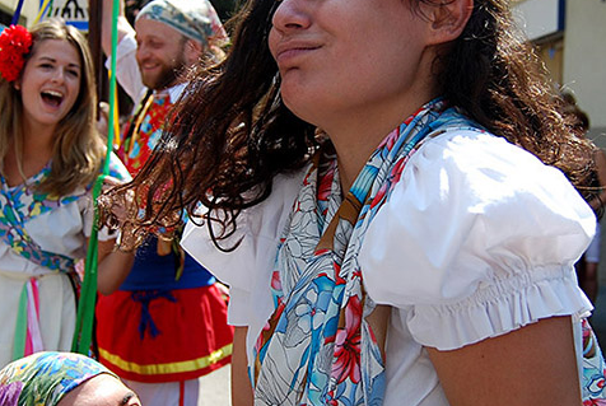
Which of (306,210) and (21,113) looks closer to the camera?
(306,210)

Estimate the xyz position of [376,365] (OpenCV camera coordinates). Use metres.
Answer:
(0.09, 0.21, 1.15)

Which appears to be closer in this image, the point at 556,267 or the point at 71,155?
the point at 556,267

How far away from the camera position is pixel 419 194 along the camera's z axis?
1.08m

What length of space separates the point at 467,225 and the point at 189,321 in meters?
2.48

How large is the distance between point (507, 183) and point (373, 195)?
9.2 inches

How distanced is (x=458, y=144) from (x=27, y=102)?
6.82 feet

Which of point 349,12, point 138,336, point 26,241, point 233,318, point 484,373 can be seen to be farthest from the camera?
point 138,336

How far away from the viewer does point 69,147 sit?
9.53 ft

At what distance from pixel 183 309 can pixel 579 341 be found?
2398 mm

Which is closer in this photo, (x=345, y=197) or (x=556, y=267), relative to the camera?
(x=556, y=267)

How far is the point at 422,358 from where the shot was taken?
3.82ft

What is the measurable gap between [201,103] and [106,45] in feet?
7.64

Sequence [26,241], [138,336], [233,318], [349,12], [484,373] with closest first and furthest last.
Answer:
[484,373] → [349,12] → [233,318] → [26,241] → [138,336]

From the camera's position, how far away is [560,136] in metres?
1.39

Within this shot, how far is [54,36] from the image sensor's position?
297 cm

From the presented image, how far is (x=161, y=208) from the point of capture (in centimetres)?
163

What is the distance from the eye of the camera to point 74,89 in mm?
2953

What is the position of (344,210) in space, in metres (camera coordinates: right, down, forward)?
(0.06, 0.01, 1.30)

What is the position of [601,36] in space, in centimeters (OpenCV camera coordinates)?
(351, -196, 1050)

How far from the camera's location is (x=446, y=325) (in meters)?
1.06

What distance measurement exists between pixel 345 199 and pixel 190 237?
379 millimetres

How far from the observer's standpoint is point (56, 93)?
9.50ft
